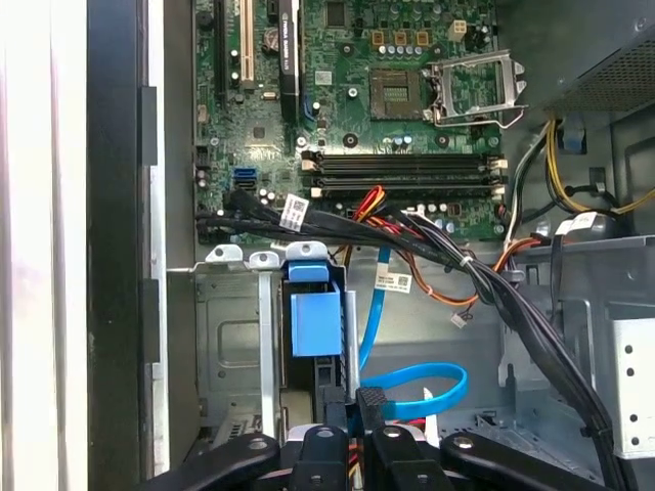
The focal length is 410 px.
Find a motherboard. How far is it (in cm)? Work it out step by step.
Position in the image: (329, 101)
Edges: (197, 120), (494, 120)
Size in pixels = 494 - 197 = 297 px
Physical size ≈ 23.4 cm
Depth = focal length · physical size / size in pixels = 410 · 23.4 / 297 = 32.3 cm
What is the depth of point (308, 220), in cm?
24.2
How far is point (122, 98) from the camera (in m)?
0.152
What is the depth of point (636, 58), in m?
0.233
